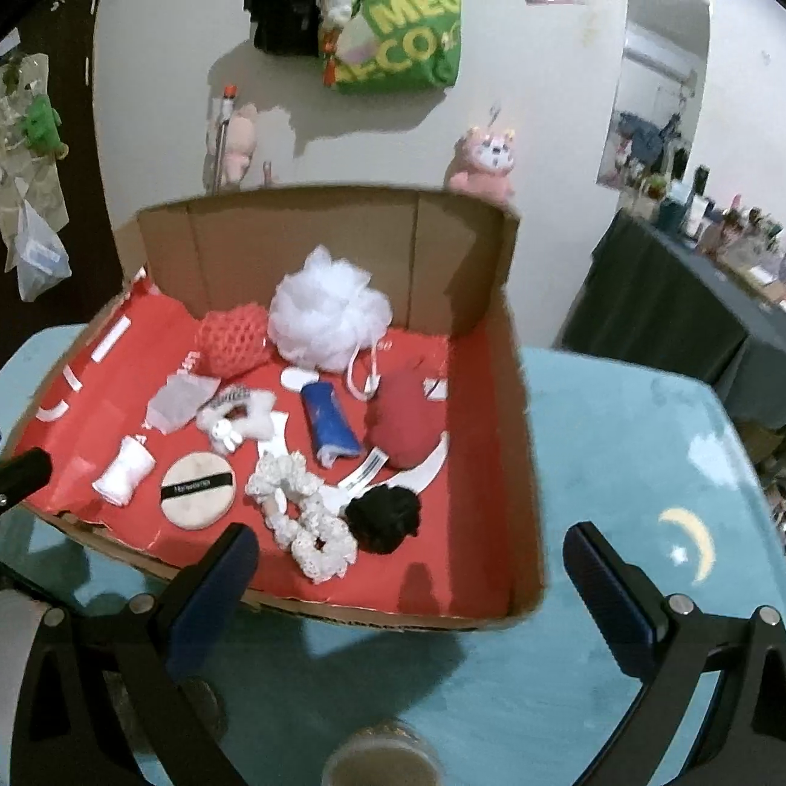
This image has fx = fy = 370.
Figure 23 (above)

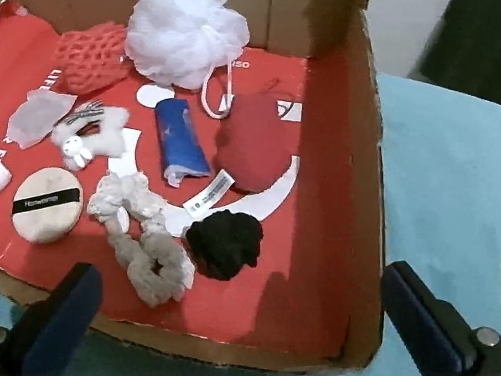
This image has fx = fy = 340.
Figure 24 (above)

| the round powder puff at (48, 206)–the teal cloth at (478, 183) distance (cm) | 32.5 |
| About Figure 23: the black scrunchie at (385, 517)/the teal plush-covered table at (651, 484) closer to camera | black scrunchie |
